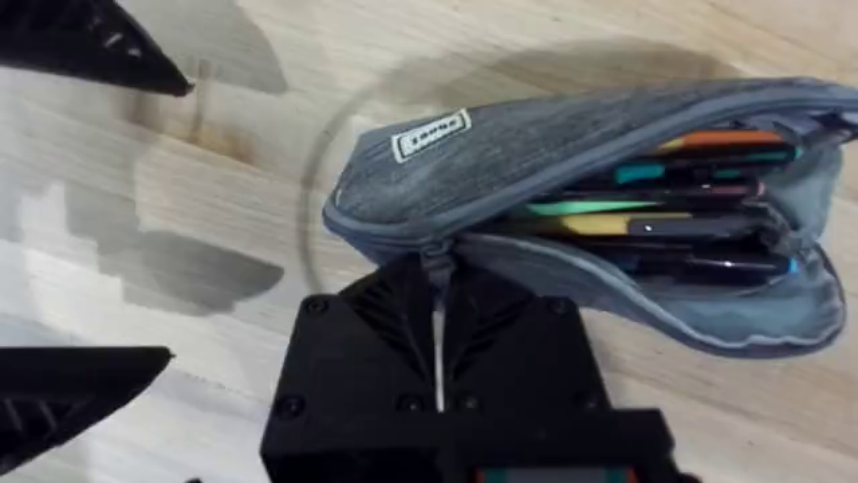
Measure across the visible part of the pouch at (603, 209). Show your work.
True span ≈ 22.9 cm
Edge pixels: (331, 197), (825, 219)
Span in the image = sqrt((825 - 331)^2 + (219 - 197)^2) = 494 px
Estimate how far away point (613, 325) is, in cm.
28.4
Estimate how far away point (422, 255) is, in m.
0.193
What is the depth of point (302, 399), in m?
0.132
